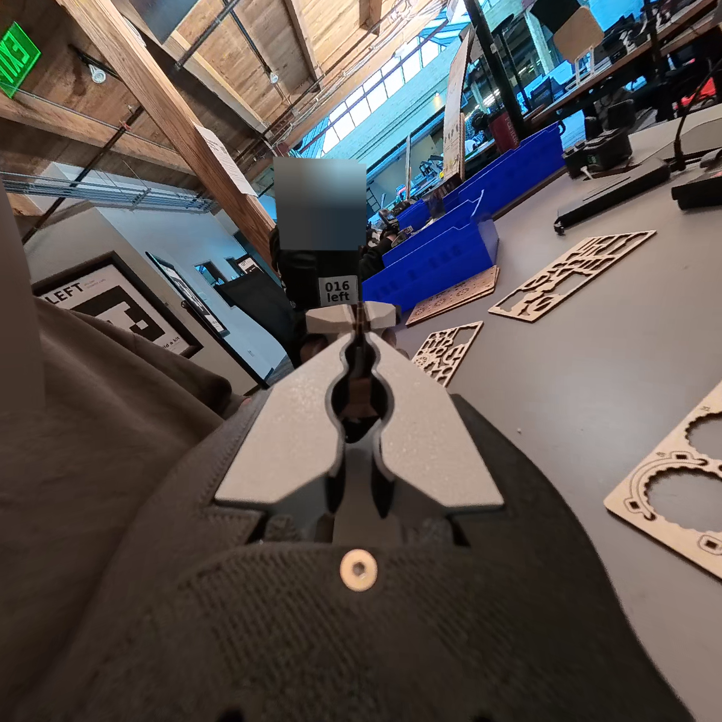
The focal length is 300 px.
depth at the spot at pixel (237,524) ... 6 centimetres
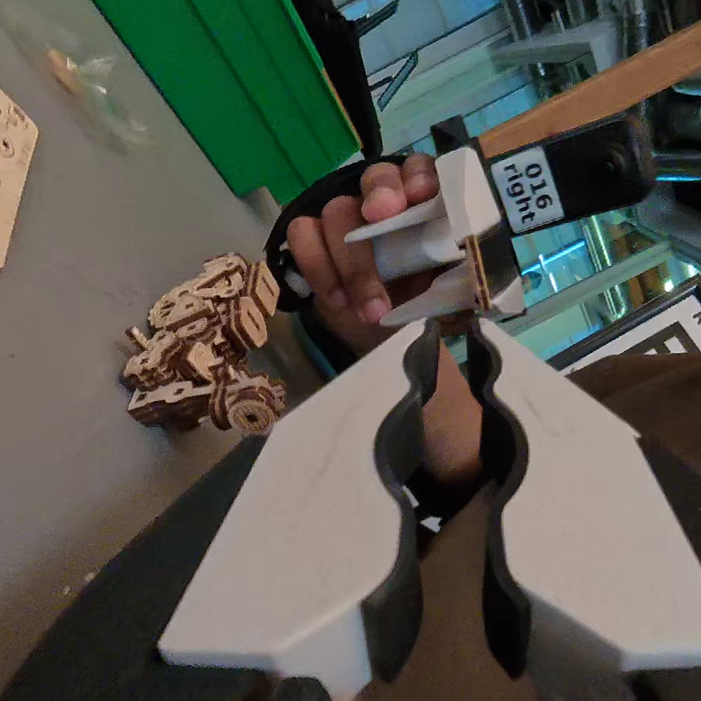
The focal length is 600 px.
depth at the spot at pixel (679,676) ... 6 centimetres
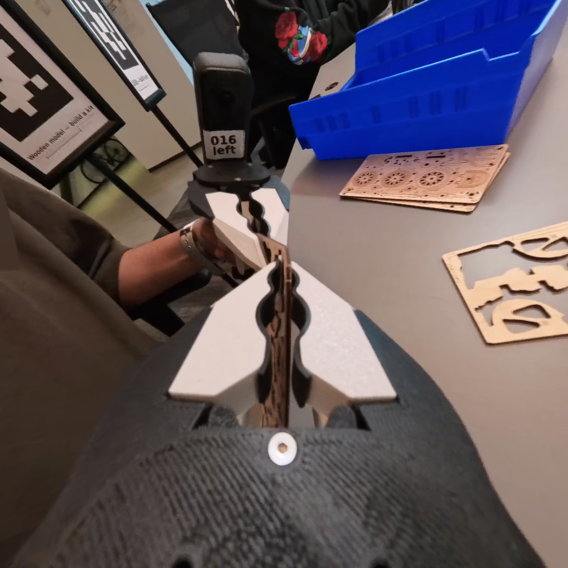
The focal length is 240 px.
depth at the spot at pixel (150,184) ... 388 centimetres
